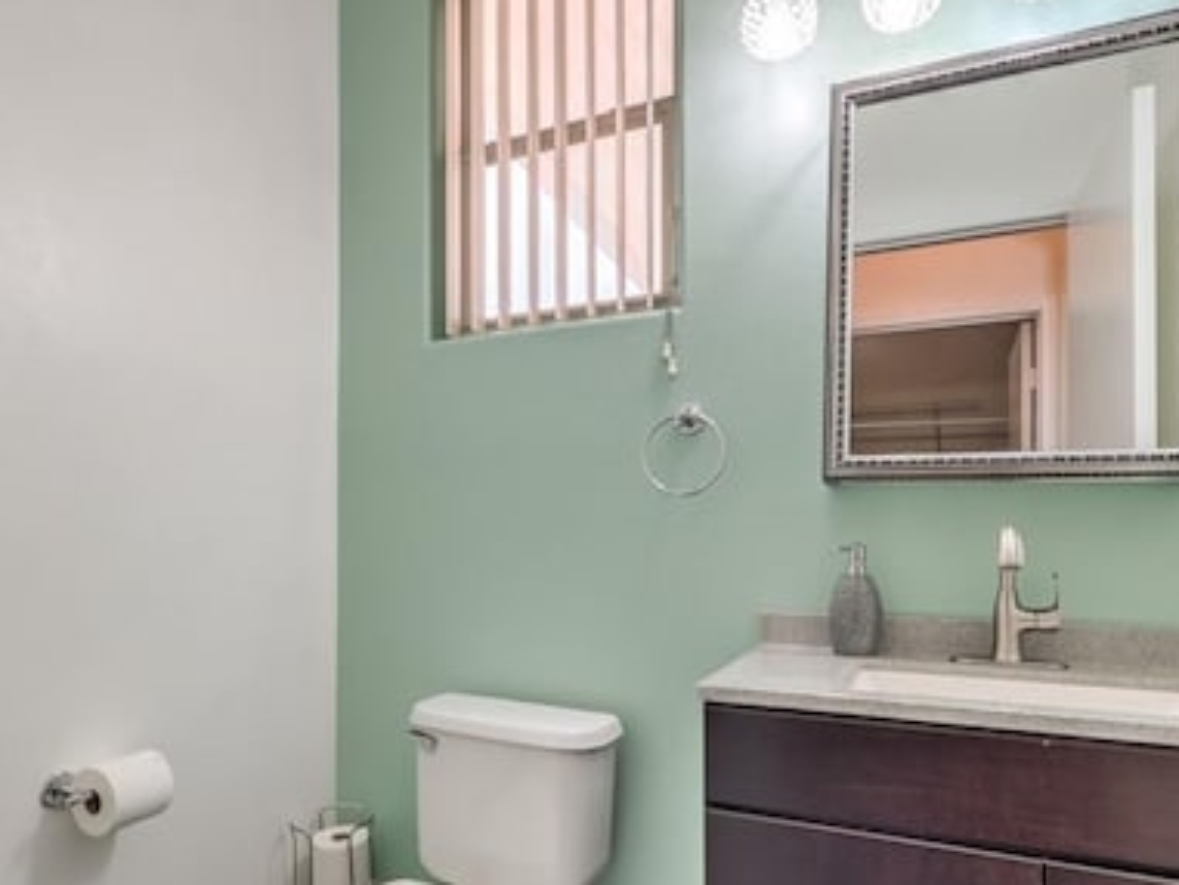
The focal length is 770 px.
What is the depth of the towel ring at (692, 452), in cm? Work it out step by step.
Edges: (685, 403), (685, 499)
Actual span ≈ 19.3 cm
Span in the image = 499 − 403 = 96 px
Depth = focal length × actual span ÷ span in the image = 770 × 19.3 ÷ 96 = 154.8 cm
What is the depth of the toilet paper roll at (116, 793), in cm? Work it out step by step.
Edges: (69, 810), (175, 776)
Actual span ≈ 19.0 cm
Span in the image = √((175 − 69)² + (810 − 776)²) = 111 px
Depth = focal length × actual span ÷ span in the image = 770 × 19.0 ÷ 111 = 131.8 cm
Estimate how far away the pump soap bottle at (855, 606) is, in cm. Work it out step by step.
Edges: (856, 542), (855, 657)
Actual span ≈ 20.0 cm
Span in the image = √((856 − 855)² + (657 − 542)²) = 115 px
Depth = focal length × actual span ÷ span in the image = 770 × 20.0 ÷ 115 = 133.9 cm
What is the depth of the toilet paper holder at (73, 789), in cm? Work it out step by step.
Edges: (39, 796), (101, 799)
Actual span ≈ 10.6 cm
Span in the image = √((101 − 39)² + (799 − 796)²) = 62 px
Depth = focal length × actual span ÷ span in the image = 770 × 10.6 ÷ 62 = 131.6 cm
